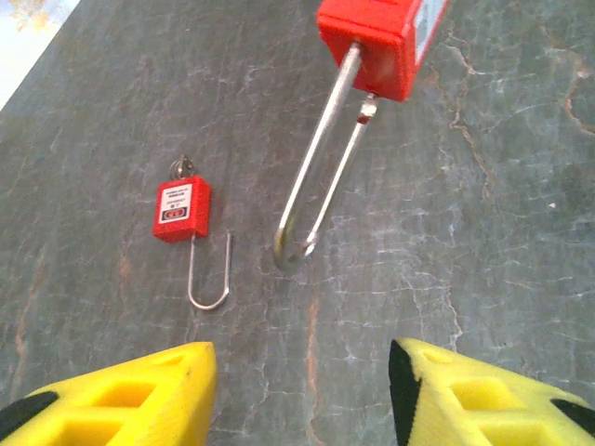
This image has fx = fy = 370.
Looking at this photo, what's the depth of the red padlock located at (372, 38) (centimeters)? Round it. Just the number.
8

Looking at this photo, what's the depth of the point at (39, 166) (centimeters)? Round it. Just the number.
40

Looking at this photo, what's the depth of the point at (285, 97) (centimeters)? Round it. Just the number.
32

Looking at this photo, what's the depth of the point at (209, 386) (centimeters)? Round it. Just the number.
10

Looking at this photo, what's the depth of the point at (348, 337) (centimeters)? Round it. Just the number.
22

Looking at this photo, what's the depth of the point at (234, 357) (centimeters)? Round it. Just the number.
24

